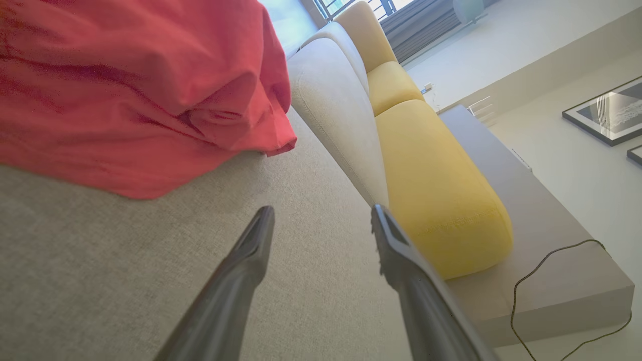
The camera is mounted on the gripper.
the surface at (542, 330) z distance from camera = 81.3 centimeters
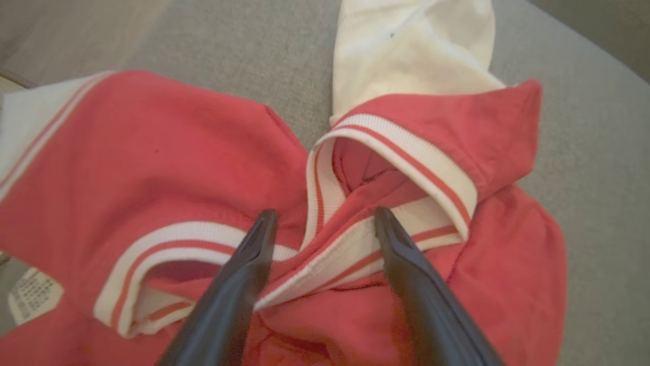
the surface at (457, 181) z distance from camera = 9.0 centimeters
